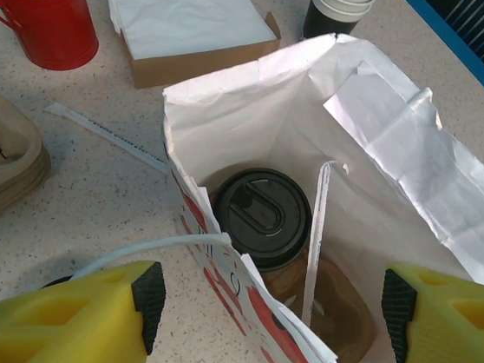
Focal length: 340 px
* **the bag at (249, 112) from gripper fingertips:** 15 centimeters.
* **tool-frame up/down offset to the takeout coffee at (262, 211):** Down: 10 centimeters.
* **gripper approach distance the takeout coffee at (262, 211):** 16 centimeters.
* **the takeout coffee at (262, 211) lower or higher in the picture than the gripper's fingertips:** Higher.
